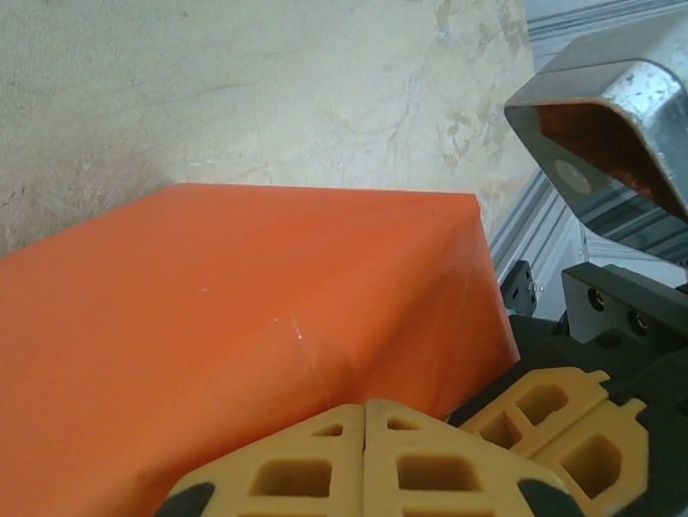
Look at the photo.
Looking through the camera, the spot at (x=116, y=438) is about 7 cm away.
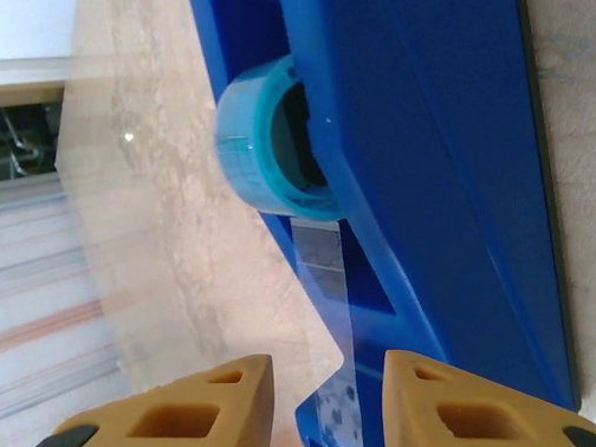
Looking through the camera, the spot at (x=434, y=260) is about 10 cm away.
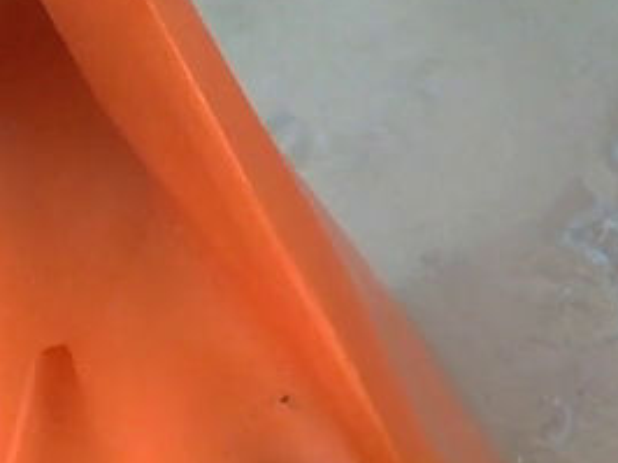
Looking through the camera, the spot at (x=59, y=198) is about 14 cm away.
